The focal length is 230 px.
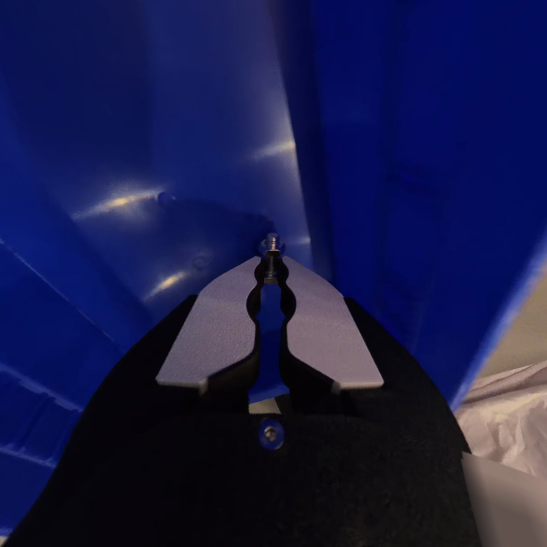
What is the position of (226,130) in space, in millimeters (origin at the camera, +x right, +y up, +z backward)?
(-23, 71, -114)

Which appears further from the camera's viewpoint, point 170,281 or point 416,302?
point 170,281

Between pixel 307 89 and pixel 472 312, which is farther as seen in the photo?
pixel 307 89

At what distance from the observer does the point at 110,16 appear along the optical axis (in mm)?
86

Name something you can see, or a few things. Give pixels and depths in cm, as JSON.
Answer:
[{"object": "blue bin", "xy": [148, 118], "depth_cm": 10.6}, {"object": "small bolt", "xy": [271, 267], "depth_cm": 13.2}]

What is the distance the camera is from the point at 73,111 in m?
0.100

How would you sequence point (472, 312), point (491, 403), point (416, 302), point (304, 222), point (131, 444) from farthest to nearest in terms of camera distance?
1. point (491, 403)
2. point (304, 222)
3. point (416, 302)
4. point (472, 312)
5. point (131, 444)

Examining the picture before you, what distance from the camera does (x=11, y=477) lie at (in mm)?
112

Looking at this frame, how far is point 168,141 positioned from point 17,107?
0.191 ft

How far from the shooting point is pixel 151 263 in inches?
5.89

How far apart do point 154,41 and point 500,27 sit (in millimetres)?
112

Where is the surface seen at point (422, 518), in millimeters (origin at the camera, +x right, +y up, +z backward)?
(26, -42, -39)

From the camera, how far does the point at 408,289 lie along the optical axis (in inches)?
3.90

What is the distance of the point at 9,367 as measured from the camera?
118mm

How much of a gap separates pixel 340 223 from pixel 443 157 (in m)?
0.078

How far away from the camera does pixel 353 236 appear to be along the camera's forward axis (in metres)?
0.130

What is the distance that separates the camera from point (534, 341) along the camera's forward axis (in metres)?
0.302

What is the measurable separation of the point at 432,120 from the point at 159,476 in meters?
0.104
